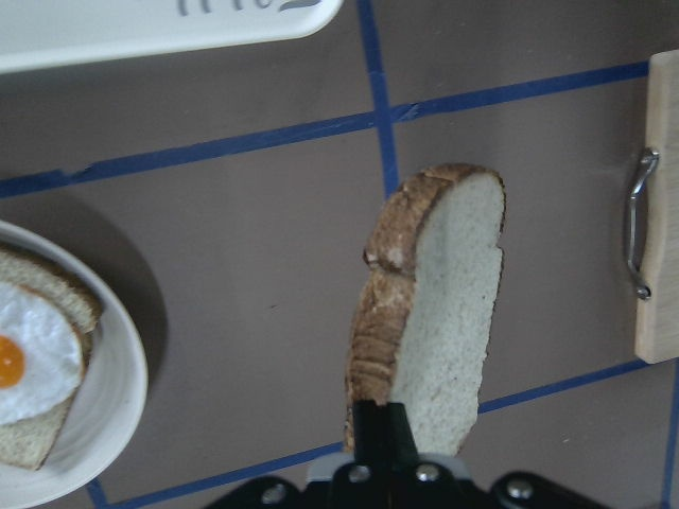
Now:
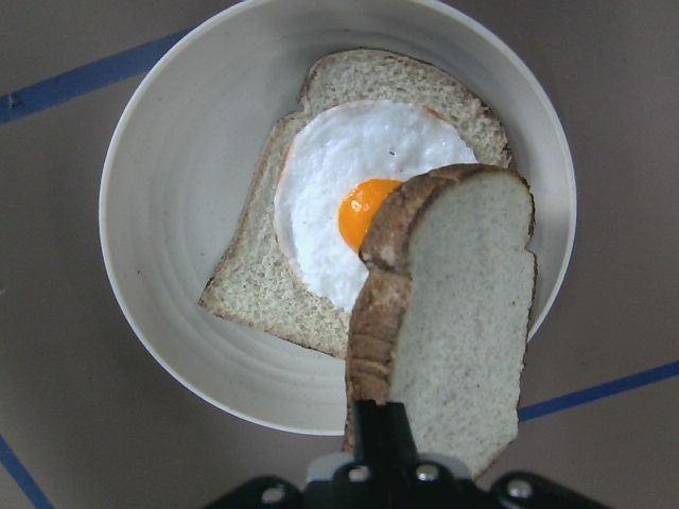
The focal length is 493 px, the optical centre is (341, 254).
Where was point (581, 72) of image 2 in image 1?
[164, 261]
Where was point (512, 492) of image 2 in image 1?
on the gripper
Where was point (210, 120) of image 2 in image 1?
out of view
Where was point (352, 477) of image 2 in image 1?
on the gripper
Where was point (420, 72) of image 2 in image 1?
[15, 264]
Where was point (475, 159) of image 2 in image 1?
[63, 323]
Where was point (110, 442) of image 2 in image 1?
out of view
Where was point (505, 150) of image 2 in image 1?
[90, 316]
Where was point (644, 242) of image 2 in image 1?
[233, 374]
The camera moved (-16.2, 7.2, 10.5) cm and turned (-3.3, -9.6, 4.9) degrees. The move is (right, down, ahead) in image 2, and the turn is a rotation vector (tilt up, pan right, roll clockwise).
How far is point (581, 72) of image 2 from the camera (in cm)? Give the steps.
Same point in image 1: (164, 261)
Lens distortion: small
Without the rotation = (164, 261) rotated by (3.3, 9.6, -4.9) degrees = (253, 244)
Parallax in x = 253 - 581 = -328 px
Pixels from centre = 253 - 341 = -88 px
Depth = (focal length * move right - pixels from centre * move ahead) / parallax = (493 * (-16.2) - (-88) * 10.5) / (-328) = (-7986.6 - (-924)) / (-328) = -7062.6 / (-328) = 21.5 cm
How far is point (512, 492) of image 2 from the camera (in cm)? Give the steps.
Same point in image 1: it moves with the camera, so can't triangulate
Depth by eye ≈ 10.3 cm
